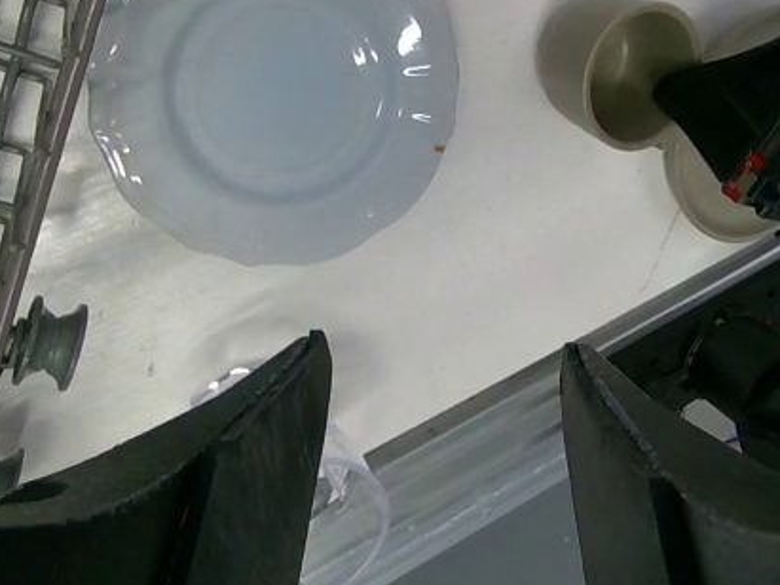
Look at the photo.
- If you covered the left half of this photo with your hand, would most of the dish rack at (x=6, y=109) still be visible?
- No
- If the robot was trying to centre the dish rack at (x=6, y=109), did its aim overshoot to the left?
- No
